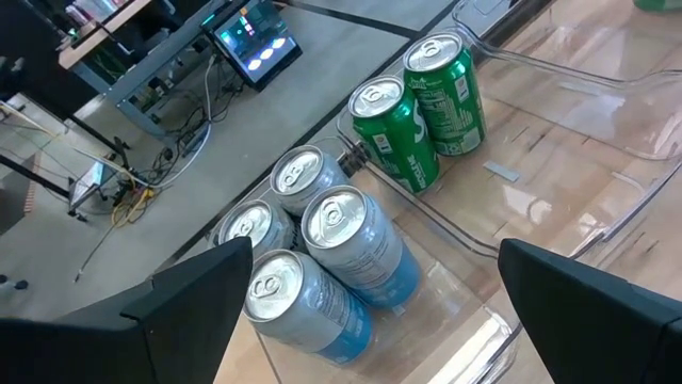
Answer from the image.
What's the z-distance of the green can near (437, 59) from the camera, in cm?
Approximately 31.4 centimeters
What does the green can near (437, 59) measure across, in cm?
Approximately 5.8 centimeters
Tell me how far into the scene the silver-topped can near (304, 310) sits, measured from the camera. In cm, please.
Approximately 24.0 centimeters
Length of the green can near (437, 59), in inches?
Approximately 5.0 inches
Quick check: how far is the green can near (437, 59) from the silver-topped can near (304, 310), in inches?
Approximately 9.6 inches
